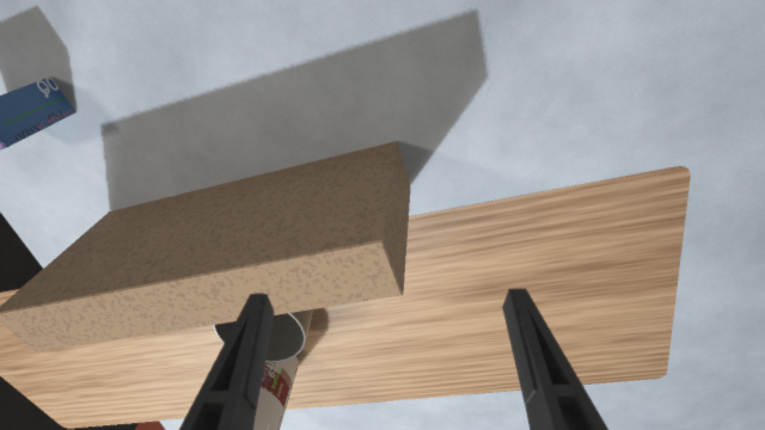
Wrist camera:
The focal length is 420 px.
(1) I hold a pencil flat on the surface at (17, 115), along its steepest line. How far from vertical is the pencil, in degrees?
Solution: 0°
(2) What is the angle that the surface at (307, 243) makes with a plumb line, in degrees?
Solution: 0°
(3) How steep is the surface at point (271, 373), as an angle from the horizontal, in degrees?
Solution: 90°
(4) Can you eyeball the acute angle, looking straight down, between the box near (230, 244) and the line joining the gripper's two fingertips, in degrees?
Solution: 16°
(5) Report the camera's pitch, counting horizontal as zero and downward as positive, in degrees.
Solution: 56°
